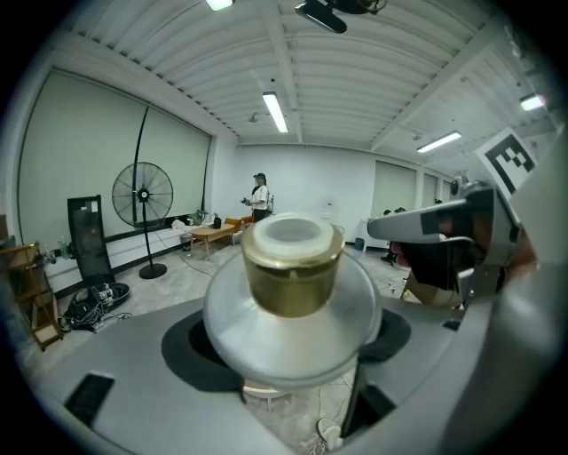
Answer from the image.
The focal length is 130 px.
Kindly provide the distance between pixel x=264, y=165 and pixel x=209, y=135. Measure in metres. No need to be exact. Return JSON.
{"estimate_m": 1.6}

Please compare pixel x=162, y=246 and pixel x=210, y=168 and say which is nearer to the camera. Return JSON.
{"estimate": "pixel x=162, y=246"}

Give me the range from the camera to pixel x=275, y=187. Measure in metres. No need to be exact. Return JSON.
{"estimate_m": 3.7}

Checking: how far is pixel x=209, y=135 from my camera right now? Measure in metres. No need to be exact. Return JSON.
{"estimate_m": 2.7}

